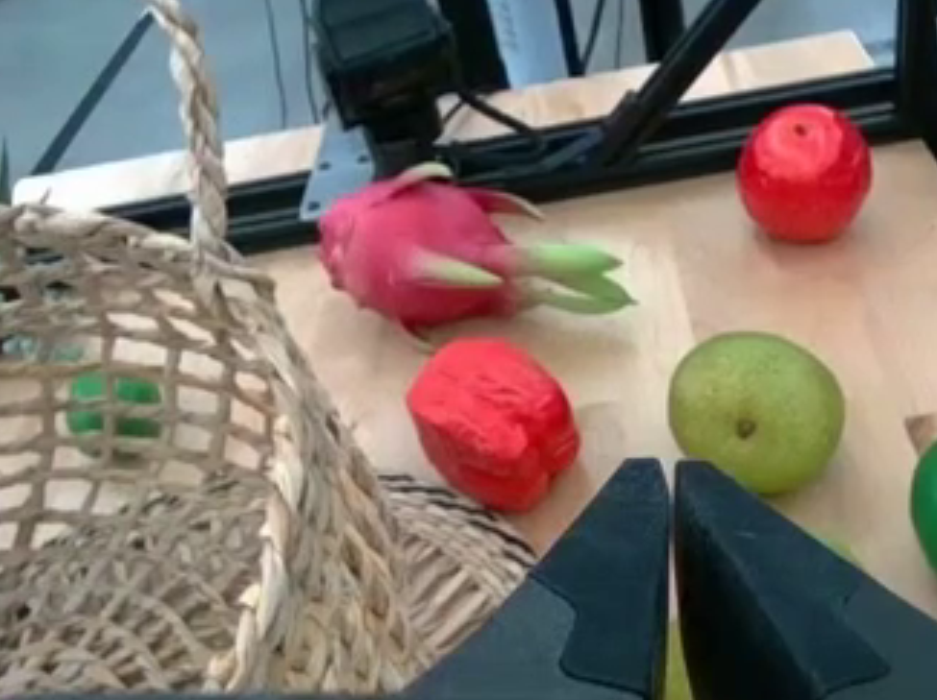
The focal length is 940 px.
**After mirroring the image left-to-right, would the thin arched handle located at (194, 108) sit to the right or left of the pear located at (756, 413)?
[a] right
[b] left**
a

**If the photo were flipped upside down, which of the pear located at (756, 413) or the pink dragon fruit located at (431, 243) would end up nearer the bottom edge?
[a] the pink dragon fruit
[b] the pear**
a

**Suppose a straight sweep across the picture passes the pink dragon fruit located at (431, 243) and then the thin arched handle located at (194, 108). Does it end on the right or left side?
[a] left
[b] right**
a

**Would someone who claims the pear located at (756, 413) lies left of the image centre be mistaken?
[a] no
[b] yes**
b

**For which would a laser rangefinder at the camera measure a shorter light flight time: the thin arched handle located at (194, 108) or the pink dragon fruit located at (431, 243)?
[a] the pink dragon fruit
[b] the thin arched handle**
b

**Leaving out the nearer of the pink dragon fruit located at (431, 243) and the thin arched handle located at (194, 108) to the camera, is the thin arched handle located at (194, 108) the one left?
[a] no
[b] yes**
a

